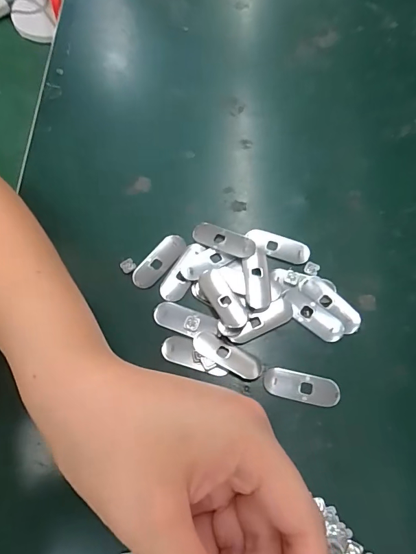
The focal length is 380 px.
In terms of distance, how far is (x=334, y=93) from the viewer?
36.0cm

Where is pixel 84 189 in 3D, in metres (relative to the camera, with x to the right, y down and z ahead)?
(-0.102, -0.071, 0.330)

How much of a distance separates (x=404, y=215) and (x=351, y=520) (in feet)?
0.740

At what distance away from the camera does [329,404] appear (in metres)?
0.247

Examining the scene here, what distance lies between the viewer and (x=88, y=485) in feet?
0.418

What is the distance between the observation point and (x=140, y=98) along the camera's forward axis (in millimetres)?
370

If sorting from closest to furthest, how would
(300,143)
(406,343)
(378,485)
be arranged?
(378,485) → (406,343) → (300,143)

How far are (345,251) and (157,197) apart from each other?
6.10 inches

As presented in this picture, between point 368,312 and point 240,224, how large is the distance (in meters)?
0.117

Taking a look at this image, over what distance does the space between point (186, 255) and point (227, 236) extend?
35 millimetres

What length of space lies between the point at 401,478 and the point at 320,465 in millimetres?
51

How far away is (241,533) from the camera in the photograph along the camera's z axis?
0.457 feet

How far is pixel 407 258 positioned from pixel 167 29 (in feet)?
1.027

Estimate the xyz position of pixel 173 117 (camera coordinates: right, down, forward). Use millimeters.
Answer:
(-30, -139, 357)

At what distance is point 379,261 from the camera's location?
0.961ft

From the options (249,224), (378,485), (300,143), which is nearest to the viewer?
(378,485)

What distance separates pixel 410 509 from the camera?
0.220m

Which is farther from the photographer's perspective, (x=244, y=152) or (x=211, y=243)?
(x=244, y=152)

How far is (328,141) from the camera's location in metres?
0.338

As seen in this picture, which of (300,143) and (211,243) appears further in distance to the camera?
(300,143)

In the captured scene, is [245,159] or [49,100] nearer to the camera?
[245,159]

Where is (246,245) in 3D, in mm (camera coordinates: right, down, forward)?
(29, -23, 295)

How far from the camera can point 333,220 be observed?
0.310 metres
